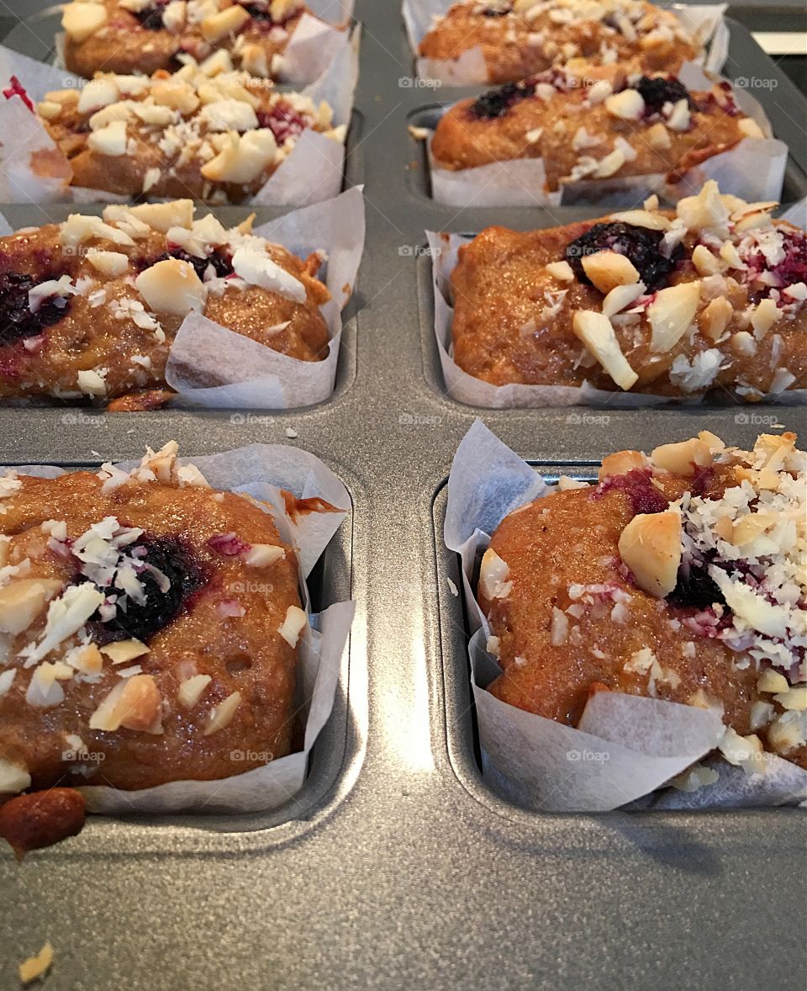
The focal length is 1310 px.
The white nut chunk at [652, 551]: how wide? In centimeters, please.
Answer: 1.1 cm
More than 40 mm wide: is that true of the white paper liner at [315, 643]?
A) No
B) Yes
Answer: B) Yes
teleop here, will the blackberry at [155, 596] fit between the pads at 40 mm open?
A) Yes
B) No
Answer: A) Yes
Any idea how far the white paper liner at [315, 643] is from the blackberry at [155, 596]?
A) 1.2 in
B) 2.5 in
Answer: A) 1.2 in
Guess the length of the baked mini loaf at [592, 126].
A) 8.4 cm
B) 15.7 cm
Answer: A) 8.4 cm
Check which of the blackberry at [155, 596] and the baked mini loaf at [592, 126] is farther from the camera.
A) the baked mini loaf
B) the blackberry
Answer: A) the baked mini loaf
